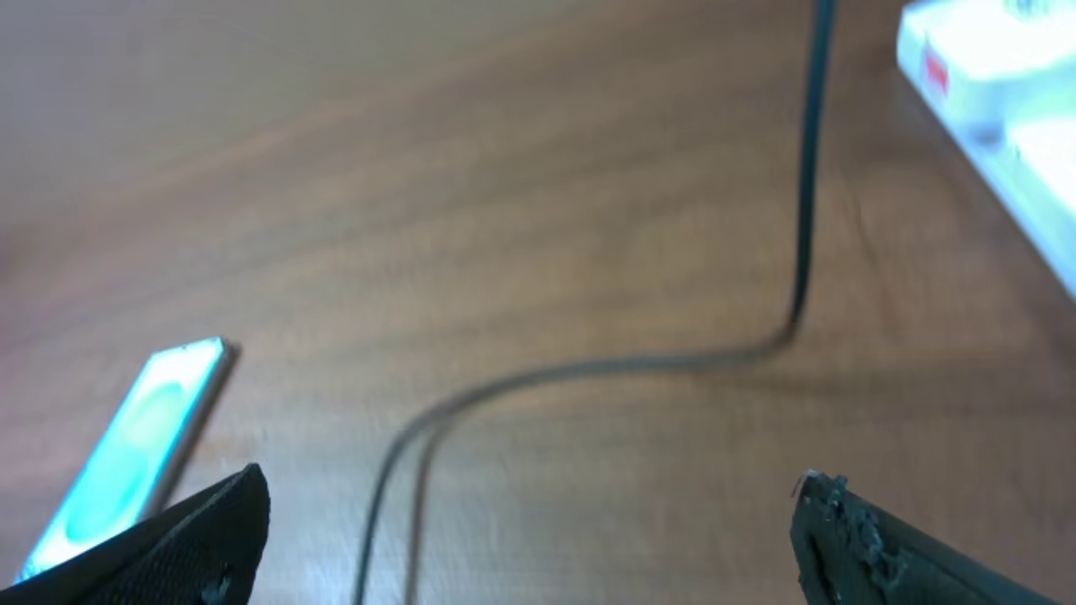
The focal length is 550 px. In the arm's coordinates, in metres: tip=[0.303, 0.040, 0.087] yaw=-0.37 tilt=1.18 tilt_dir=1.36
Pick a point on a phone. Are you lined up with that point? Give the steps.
Phone: at (118, 494)
Going straight down, the gripper lands: below the image
Gap right in the image ≈ -0.261 m
Gap up in the image ≈ 0.069 m
Image right, in the arm's axes = (cos(yaw), sin(yaw)) = (cos(-0.37), sin(-0.37)) = (0.932, -0.362)
Image up, in the arm's axes = (-sin(yaw), cos(yaw)) = (0.362, 0.932)
Move = gap right * image right + gap up * image up = -0.261 * (0.932, -0.362) + 0.069 * (0.362, 0.932) = (-0.218, 0.159) m
New position = tip + move = (0.303, 0.040) + (-0.218, 0.159) = (0.085, 0.199) m
Length of the move = sqrt((-0.218)^2 + 0.159^2) = 0.270 m
Lined up (within 0.02 m)? 0.270 >= 0.02, so no
